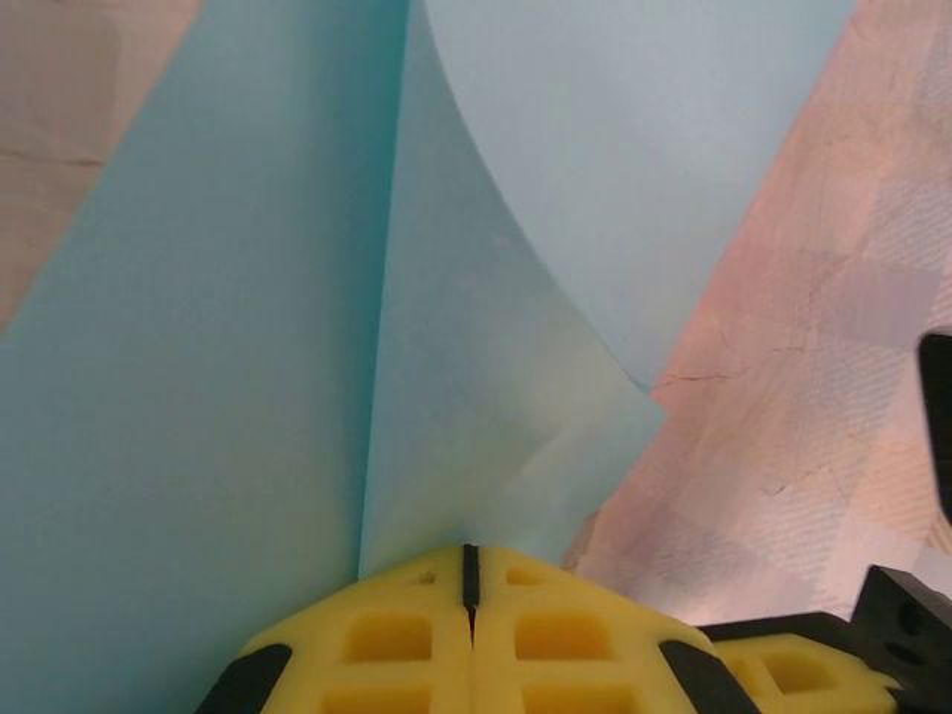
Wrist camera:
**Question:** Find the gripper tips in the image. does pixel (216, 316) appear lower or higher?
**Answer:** Higher.

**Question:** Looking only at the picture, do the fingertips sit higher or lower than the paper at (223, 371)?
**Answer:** Lower.

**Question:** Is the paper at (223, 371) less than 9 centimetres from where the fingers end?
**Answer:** Yes.

